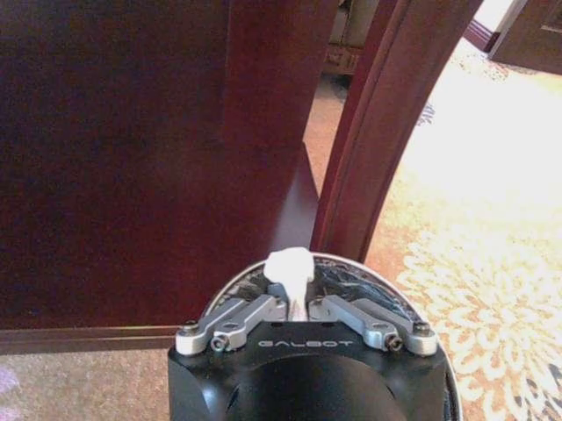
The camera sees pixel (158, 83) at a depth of 62.2 cm.
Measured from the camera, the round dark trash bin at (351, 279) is 35.4 cm away.
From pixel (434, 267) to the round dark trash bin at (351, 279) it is 43.7 cm.
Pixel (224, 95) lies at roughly 65.9 cm from the camera.
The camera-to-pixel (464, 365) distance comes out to 57.5 cm.
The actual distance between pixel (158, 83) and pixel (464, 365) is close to 72.8 cm.
